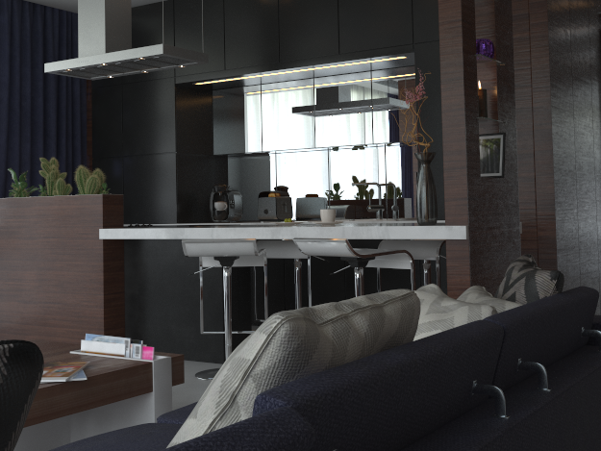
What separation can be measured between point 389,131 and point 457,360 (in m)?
4.75

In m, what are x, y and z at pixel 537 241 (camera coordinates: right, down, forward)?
(1.38, 0.09, 5.04)

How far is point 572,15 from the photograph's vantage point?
5437mm

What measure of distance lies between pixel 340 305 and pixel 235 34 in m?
5.20

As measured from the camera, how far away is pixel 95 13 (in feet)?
17.8

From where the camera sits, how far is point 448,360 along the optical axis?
1.52 meters

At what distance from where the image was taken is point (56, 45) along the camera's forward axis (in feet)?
22.5

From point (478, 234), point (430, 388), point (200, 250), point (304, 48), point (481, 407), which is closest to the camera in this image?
point (430, 388)

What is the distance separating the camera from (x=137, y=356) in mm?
2992

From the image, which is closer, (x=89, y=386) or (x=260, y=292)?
(x=89, y=386)

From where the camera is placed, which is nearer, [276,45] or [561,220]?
[561,220]

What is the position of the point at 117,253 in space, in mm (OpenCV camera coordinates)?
(-1099, 167, 5095)

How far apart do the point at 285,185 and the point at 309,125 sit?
0.61 m

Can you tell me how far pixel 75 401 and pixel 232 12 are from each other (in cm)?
431

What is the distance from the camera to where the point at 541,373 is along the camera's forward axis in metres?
1.88

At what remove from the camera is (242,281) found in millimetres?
4919

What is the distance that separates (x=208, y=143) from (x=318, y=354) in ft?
19.3

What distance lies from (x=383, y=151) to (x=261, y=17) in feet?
4.46

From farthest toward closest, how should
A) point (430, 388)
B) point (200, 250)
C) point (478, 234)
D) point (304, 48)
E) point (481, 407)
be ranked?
point (304, 48), point (200, 250), point (478, 234), point (481, 407), point (430, 388)

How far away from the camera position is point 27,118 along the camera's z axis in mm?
6605

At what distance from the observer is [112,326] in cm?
506

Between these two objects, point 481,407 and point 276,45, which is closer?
point 481,407

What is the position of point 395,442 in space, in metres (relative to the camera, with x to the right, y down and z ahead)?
(0.15, 0.35, 1.40)
